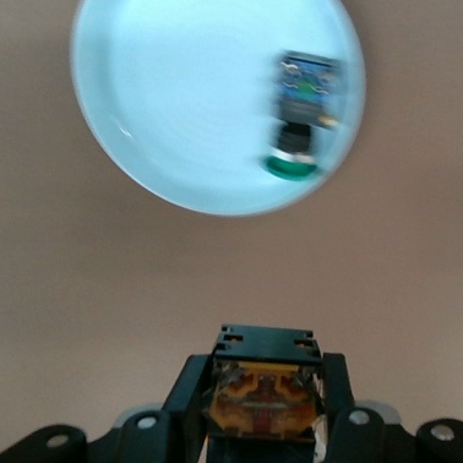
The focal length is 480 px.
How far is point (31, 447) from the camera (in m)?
0.11
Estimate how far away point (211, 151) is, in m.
0.34
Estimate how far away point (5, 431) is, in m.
0.51
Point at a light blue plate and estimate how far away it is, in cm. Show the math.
Location: (188, 21)
Opposite edges: (72, 70), (363, 70)
Span in the image = 363 - 72 = 291 px
True span ≈ 18.7 cm
Distance = focal length · true span / span in the image = 480 · 18.7 / 291 = 30.8 cm
